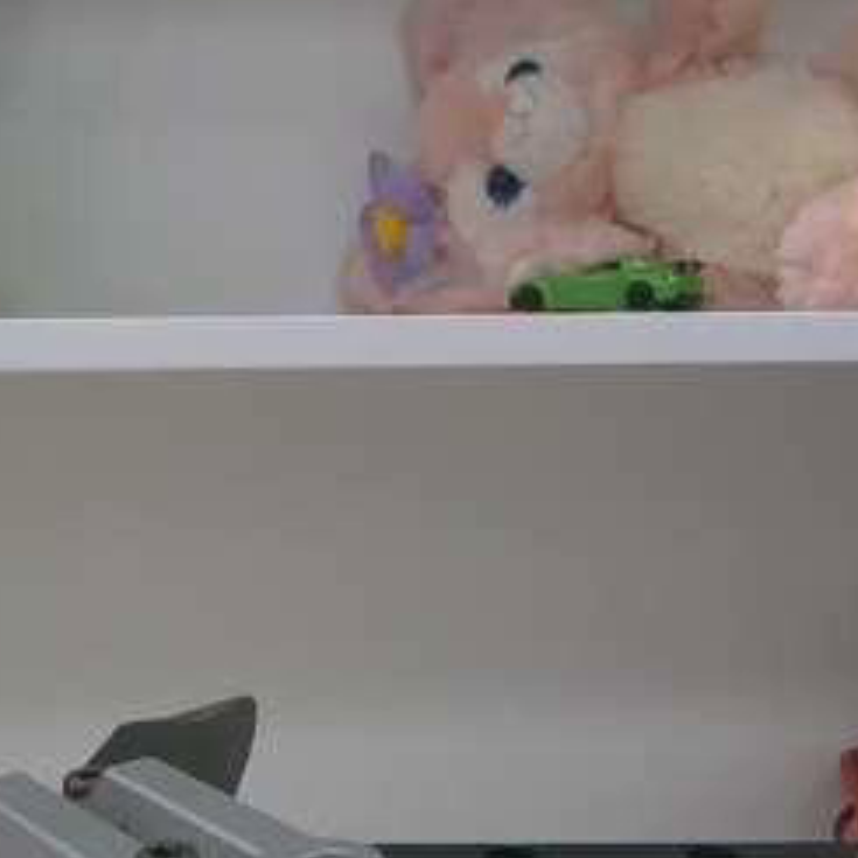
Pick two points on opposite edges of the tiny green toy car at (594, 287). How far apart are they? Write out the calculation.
Physical span ≈ 7.5 cm
Edges: (520, 287), (702, 287)
Span in the image = 702 - 520 = 182 px
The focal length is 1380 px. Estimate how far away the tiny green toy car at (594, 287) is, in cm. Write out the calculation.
Distance from the camera = focal length × physical span / span in the image = 1380 × 7.5 / 182 = 56.9 cm
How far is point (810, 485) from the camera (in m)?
0.740
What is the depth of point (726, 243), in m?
0.605
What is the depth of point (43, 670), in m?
0.719
